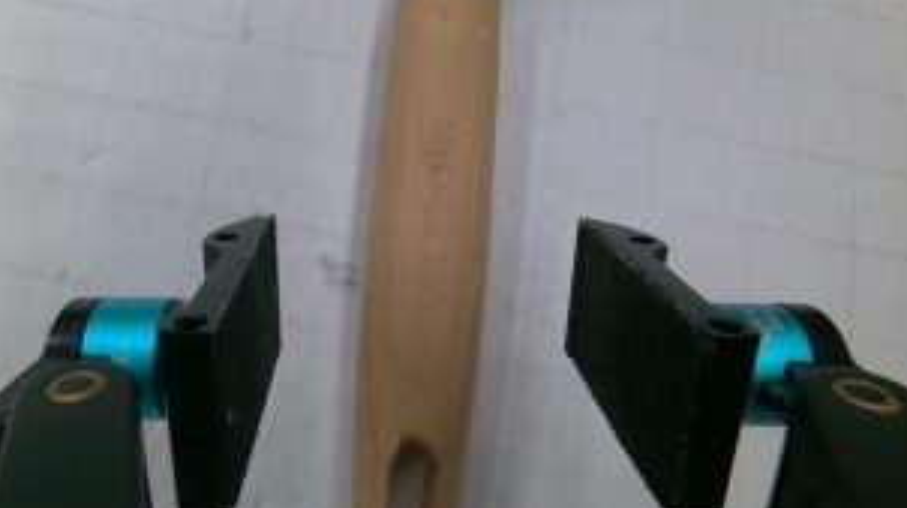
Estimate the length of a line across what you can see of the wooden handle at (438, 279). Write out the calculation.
Physical span ≈ 2.3 cm
Endpoints: (361, 273), (484, 284)
Span in the image = √((484 - 361)² + (284 - 273)²) = 123 px
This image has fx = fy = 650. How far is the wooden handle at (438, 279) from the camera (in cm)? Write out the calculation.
Distance from the camera = focal length · physical span / span in the image = 650 · 2.3 / 123 = 12.2 cm
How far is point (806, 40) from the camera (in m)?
0.16
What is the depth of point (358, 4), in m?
0.15
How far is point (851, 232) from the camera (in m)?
0.15
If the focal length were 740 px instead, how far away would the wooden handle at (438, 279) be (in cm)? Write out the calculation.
Distance from the camera = focal length · physical span / span in the image = 740 · 2.3 / 123 = 13.8 cm
